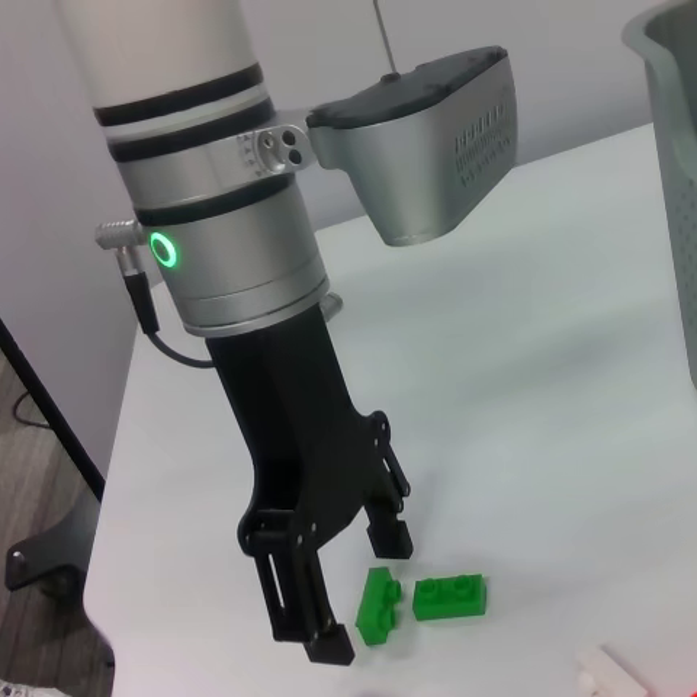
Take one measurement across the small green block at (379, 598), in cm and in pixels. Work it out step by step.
Real size ≈ 3.4 cm
Opposite edges: (371, 644), (386, 567)
Size in the image = sqrt((386 - 371)^2 + (644 - 567)^2) = 78 px
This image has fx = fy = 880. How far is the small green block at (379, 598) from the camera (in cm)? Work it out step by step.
Depth = focal length * real size / size in the image = 880 * 3.4 / 78 = 38.4 cm
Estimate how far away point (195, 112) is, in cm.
28.1
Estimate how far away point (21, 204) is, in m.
0.744
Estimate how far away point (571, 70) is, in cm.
79.2
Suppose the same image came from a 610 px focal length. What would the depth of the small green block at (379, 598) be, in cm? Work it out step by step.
Depth = focal length * real size / size in the image = 610 * 3.4 / 78 = 26.6 cm
